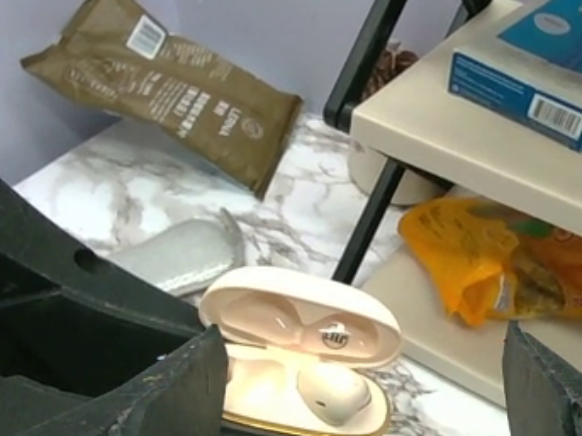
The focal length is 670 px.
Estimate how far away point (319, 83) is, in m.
0.84
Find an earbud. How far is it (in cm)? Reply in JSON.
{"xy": [335, 392], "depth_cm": 16.1}
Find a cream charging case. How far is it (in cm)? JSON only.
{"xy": [289, 321], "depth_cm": 17.3}
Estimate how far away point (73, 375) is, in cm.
18.0
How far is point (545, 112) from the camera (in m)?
0.44
